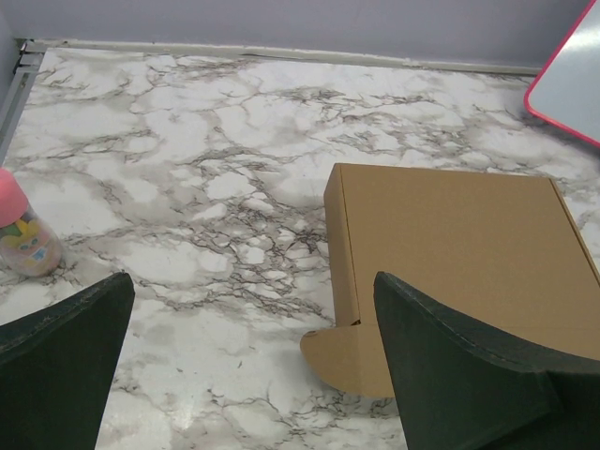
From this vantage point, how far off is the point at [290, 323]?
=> 40.6 cm or so.
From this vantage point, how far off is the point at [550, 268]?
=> 42.1 cm or so.
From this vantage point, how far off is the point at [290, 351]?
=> 39.1 cm or so.
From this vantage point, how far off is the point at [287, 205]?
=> 48.3 cm or so.
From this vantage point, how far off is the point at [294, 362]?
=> 38.5 cm or so.
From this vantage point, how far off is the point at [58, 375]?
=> 9.2 cm or so.
